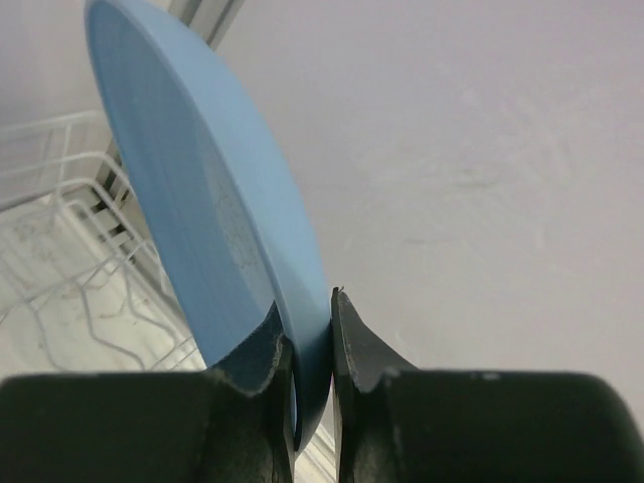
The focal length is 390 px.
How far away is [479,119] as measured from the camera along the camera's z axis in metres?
0.24

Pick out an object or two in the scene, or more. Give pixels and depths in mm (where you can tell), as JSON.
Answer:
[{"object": "white wire dish rack", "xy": [70, 252]}, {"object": "light blue plate", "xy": [201, 201], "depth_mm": 218}]

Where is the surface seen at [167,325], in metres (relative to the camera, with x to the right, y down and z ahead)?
(-0.143, 0.078, 0.368)

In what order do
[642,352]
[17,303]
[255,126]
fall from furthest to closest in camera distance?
[17,303] → [642,352] → [255,126]

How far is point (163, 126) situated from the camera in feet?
0.66

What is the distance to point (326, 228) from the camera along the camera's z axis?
0.34 meters

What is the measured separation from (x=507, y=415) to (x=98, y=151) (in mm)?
389

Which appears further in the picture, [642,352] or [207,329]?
[642,352]

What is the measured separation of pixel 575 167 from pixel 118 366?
14.33 inches

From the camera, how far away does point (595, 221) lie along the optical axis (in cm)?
23.8

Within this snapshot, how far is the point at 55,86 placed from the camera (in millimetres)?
255

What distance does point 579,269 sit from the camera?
0.26 m

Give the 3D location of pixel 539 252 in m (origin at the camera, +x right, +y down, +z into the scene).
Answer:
(0.148, 0.006, 0.262)

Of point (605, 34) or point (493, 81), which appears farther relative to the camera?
point (493, 81)

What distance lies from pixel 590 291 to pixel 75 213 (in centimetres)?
42.4

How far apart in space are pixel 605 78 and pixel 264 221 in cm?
21.3

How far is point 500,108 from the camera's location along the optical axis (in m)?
0.23

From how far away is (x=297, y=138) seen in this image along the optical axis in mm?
307
